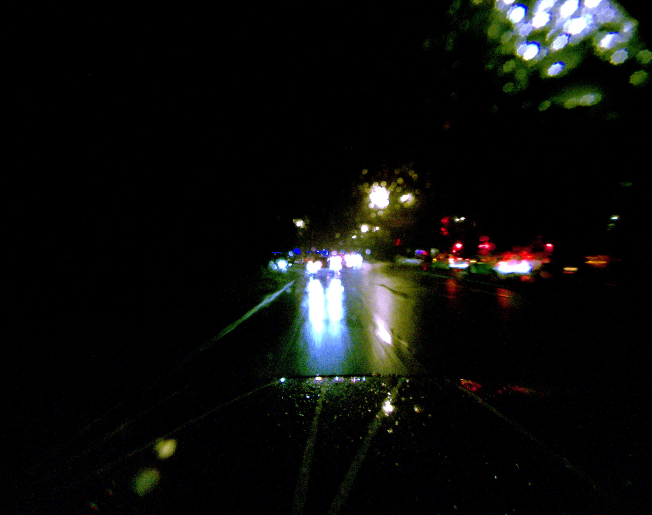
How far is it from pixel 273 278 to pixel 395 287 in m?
7.55

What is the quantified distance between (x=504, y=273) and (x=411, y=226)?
16086mm

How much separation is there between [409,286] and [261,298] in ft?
24.6

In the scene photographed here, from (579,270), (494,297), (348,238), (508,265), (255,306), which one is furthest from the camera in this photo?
(348,238)

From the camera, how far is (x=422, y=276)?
16.8m

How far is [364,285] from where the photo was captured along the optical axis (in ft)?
43.6

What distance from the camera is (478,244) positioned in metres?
38.0

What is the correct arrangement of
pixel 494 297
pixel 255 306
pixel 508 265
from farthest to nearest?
pixel 508 265, pixel 494 297, pixel 255 306

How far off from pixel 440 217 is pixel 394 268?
16923 mm

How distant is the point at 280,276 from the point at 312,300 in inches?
329

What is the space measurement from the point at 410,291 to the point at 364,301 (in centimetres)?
308

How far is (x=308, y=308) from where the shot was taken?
24.9 ft

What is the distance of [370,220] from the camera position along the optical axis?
98.7ft

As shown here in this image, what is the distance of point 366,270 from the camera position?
2457 cm

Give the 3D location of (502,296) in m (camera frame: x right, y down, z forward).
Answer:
(6.65, 1.36, 8.69)

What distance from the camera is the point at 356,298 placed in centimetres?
913

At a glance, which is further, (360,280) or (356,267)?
(356,267)

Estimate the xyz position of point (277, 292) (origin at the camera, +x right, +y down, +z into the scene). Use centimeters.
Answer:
(-226, 145, 1033)

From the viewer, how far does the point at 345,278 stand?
17324 millimetres

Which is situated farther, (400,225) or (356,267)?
(356,267)

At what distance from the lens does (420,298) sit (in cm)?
860

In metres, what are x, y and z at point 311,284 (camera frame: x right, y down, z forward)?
(-0.99, 1.51, 14.22)

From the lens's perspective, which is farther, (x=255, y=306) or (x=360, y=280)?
(x=360, y=280)
